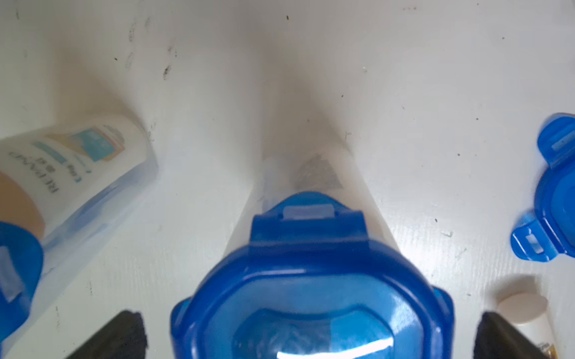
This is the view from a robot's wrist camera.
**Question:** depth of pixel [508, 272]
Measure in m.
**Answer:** The depth is 0.261m.

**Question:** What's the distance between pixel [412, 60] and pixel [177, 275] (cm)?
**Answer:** Looks like 22.7cm.

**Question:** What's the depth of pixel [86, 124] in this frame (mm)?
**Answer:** Maybe 196mm.

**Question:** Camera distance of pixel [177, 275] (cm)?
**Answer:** Roughly 27.4cm.

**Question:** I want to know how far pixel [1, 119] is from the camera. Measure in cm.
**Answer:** 23.6cm or so.

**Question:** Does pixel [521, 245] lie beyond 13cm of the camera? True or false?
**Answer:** True.

